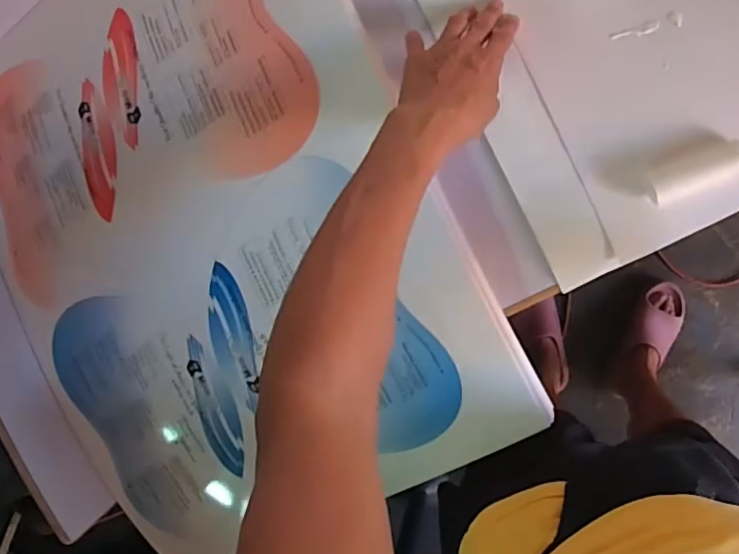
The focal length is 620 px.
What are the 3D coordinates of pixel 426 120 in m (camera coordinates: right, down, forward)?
(0.039, -0.118, 0.458)

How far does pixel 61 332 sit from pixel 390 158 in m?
0.471

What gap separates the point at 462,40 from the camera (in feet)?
1.665

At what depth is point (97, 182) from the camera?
0.630 metres

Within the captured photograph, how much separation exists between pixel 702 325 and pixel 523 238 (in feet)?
2.996

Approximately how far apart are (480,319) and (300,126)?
25.3 centimetres

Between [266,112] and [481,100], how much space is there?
21.4 centimetres

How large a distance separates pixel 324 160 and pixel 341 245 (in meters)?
0.202

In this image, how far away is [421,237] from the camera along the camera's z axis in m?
0.577

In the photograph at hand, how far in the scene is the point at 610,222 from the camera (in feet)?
1.841

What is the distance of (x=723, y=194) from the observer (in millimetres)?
516

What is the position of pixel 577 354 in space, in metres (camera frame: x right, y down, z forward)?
(0.485, 0.182, 1.384)

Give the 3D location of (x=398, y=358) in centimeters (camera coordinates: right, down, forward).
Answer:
(2.7, 7.8, 58.9)

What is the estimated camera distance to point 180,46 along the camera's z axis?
586 millimetres

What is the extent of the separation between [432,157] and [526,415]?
284mm

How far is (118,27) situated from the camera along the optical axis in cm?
60.2

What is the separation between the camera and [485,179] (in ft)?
1.884

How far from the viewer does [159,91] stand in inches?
23.70
